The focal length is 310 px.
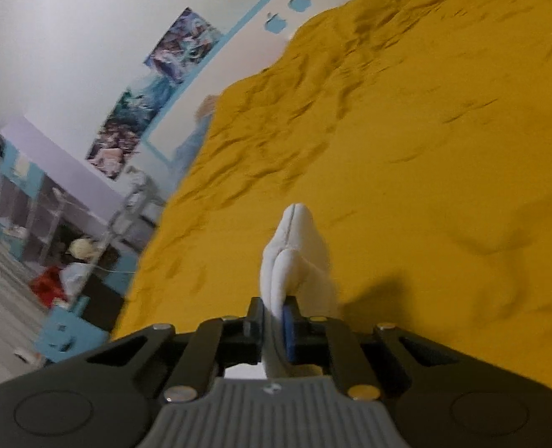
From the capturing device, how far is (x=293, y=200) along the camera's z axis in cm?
53.6

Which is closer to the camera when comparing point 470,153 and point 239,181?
point 470,153

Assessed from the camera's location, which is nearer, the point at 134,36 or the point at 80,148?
the point at 134,36

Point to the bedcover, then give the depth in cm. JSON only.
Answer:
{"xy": [444, 158], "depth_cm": 29.5}

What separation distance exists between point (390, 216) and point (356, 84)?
1.560ft

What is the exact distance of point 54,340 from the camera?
146.7 centimetres

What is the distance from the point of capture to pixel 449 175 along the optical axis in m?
0.275

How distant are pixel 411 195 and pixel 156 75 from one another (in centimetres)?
170.1

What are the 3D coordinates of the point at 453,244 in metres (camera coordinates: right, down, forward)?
(0.148, 0.016, 0.229)

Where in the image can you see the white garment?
(298, 250)

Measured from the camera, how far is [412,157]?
0.344 meters

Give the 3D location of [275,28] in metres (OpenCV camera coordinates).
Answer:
(0.000, -0.975, 1.324)

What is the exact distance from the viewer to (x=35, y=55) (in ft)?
4.584

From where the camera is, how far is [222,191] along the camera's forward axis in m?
0.986

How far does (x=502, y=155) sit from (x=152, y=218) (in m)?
1.846

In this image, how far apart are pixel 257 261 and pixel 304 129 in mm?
387

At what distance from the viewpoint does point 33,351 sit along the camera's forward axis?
1799 millimetres

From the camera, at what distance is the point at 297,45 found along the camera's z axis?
3.479 feet

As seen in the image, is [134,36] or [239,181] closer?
[239,181]
